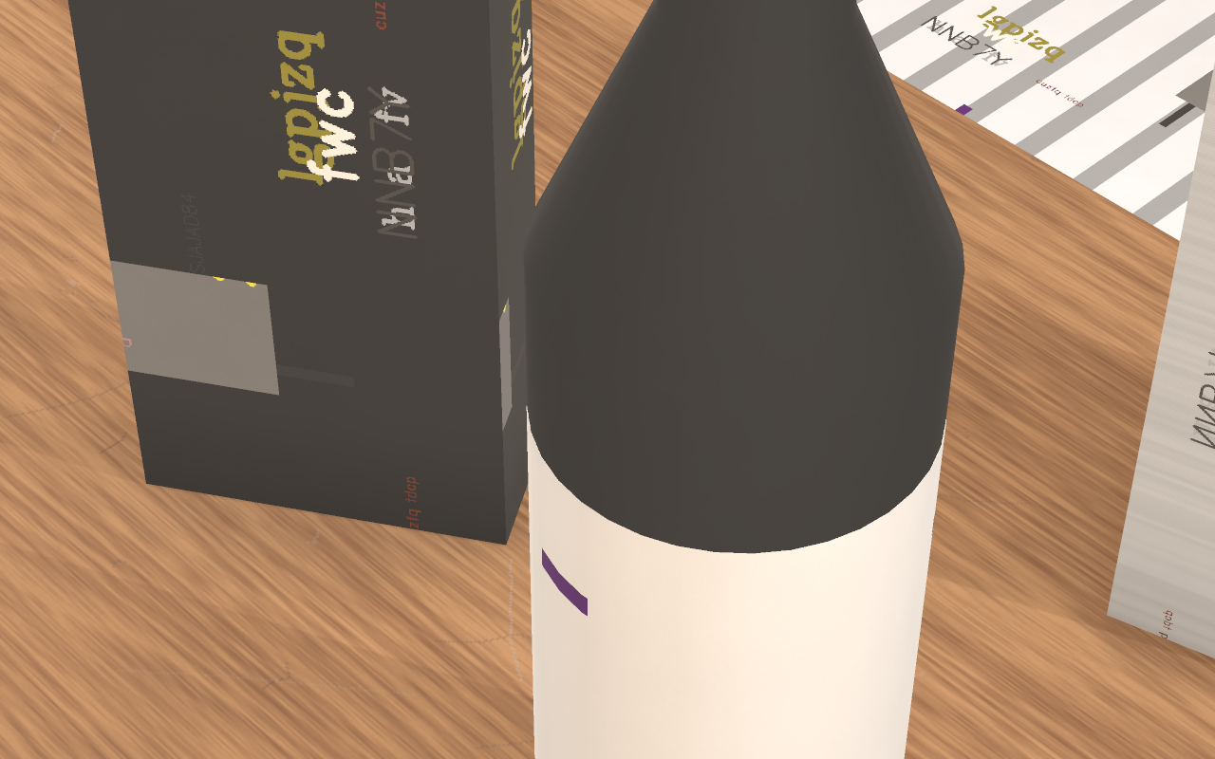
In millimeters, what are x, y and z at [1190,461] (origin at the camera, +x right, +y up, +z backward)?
(132, -19, -606)

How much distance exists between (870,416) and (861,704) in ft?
0.26

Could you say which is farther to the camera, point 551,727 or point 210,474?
point 210,474

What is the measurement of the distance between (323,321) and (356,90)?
2.77 inches

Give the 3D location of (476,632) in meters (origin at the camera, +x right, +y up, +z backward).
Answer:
(-0.031, -0.061, -0.646)

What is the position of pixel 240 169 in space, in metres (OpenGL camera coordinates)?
(-0.082, 0.047, -0.602)

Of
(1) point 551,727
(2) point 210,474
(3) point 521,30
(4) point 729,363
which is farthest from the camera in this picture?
(2) point 210,474

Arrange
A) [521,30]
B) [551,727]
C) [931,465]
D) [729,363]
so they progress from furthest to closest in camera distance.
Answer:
[521,30] → [551,727] → [931,465] → [729,363]

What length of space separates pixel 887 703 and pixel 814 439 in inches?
3.38

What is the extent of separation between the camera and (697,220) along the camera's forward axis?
42.7cm

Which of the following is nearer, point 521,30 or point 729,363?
point 729,363

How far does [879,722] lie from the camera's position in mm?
512

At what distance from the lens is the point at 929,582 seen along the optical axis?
65.9 cm

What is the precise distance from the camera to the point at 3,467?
687mm

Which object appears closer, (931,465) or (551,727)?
(931,465)

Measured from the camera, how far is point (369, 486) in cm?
66.3

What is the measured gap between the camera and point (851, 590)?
1.558 feet

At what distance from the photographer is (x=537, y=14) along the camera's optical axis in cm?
83.2

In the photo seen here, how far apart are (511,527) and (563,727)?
0.15m

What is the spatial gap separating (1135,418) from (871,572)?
0.24 metres

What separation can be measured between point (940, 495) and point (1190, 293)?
122 millimetres

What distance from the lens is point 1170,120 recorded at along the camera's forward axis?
1.84 meters

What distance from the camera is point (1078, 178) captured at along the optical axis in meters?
1.79
